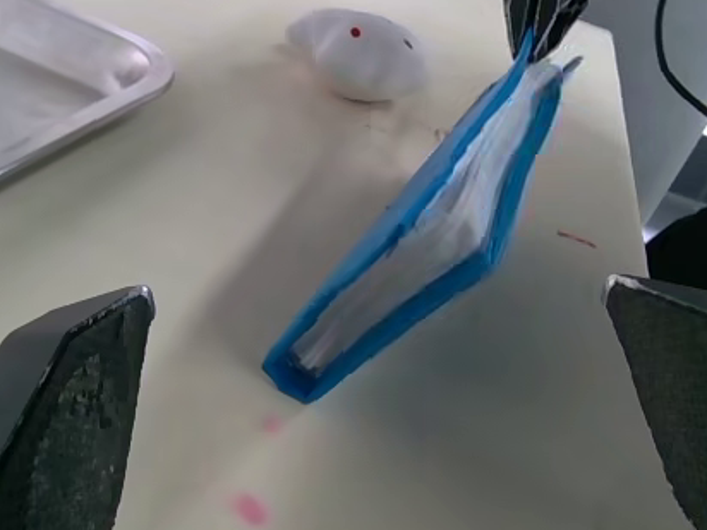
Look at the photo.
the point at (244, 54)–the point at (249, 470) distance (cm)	30.5
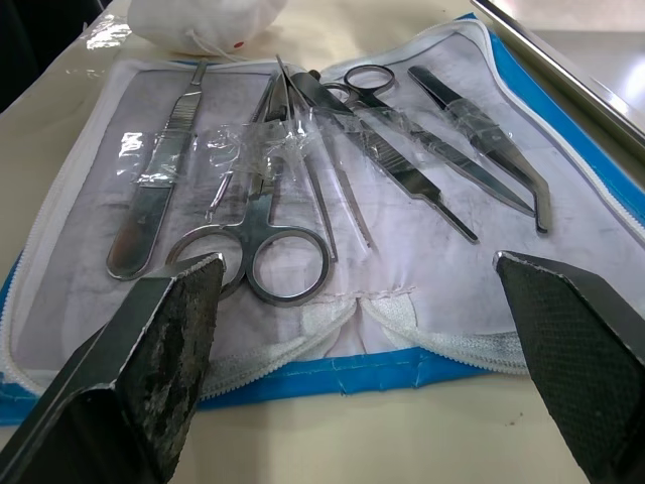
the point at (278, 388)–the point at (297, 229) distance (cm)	4.6
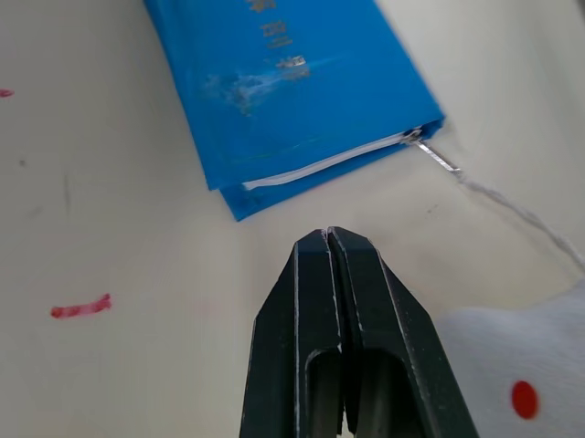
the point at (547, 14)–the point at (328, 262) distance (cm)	17.4
